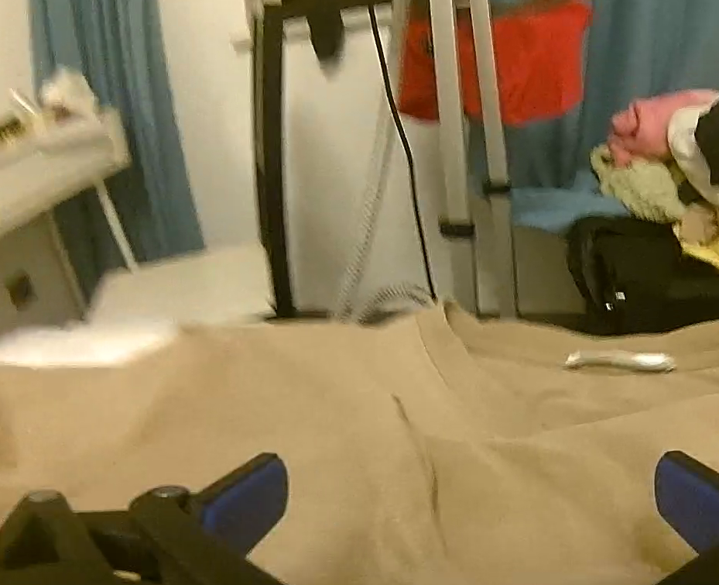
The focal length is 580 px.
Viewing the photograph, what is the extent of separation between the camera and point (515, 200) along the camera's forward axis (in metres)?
0.99

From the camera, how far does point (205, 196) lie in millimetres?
1806

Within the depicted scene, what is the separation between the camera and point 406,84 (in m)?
0.84

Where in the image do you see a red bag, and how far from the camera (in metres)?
(544, 65), 0.791 metres

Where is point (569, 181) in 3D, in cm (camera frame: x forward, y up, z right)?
(109.4, 23.0, 41.7)

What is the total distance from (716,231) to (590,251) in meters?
0.20

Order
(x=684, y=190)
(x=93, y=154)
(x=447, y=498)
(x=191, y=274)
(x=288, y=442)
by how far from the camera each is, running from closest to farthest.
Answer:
(x=447, y=498)
(x=288, y=442)
(x=684, y=190)
(x=191, y=274)
(x=93, y=154)

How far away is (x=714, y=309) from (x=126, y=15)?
1744mm

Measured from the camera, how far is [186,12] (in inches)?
61.64

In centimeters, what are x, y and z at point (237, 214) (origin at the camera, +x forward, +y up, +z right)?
(177.5, 24.5, -38.7)

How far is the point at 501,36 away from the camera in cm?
79.9

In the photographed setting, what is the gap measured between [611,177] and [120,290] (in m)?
0.98

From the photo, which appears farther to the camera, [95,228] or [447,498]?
[95,228]

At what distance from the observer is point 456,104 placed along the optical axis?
711 mm

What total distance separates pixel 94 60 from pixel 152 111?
0.28 meters

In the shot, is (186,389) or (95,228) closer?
(186,389)

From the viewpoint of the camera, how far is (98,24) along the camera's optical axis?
155.9 centimetres

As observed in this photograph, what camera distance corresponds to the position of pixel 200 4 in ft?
5.06
